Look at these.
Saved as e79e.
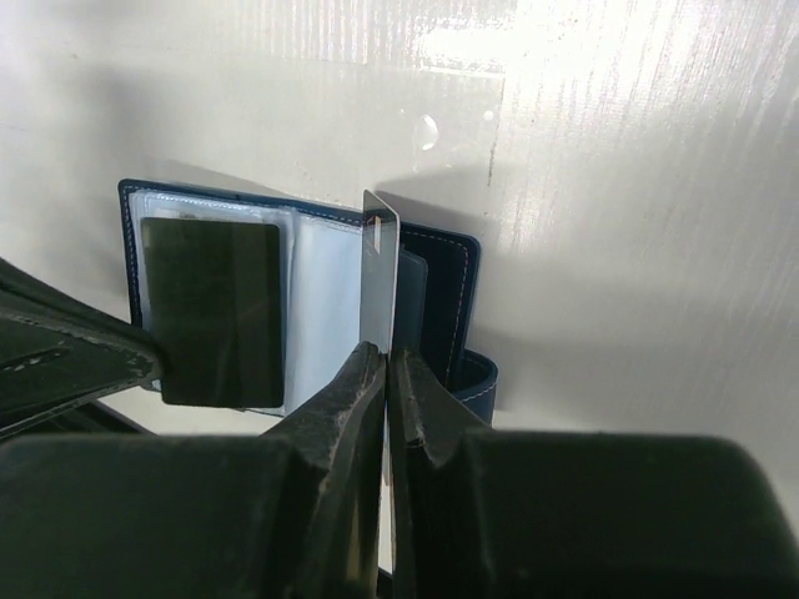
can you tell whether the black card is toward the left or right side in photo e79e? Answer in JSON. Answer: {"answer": "left"}
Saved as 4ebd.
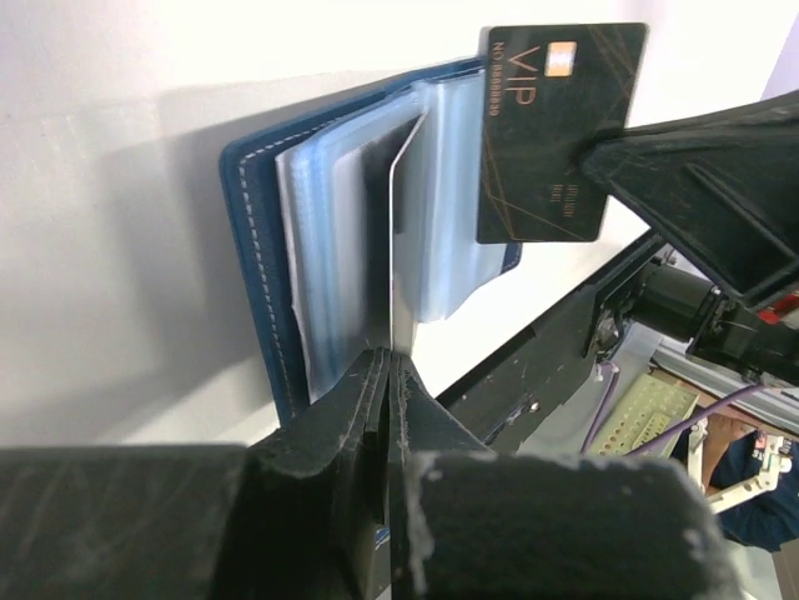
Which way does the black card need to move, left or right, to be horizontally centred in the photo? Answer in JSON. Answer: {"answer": "left"}
